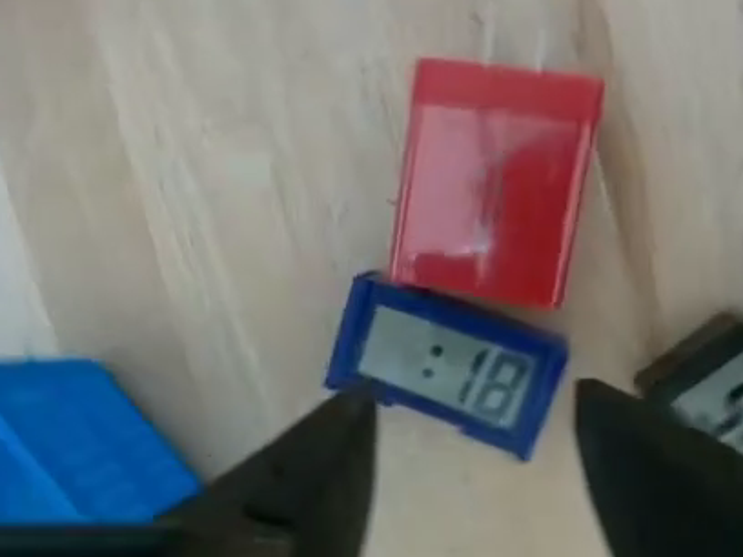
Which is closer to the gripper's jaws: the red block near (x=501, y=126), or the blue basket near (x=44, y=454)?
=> red block
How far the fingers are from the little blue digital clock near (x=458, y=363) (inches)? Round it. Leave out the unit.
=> 2
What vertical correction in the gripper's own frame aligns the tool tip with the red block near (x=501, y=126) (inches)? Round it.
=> up 2
